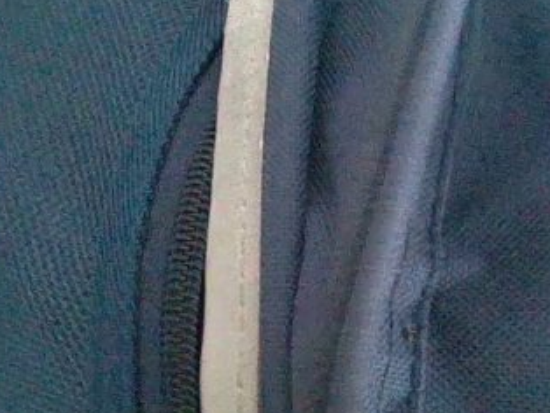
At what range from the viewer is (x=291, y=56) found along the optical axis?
107 millimetres

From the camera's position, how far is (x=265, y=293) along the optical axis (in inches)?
3.76

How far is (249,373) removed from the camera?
9.6cm

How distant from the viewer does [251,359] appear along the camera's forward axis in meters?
0.10

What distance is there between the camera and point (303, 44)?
0.11m

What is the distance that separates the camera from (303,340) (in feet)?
0.28

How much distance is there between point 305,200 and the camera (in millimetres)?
98
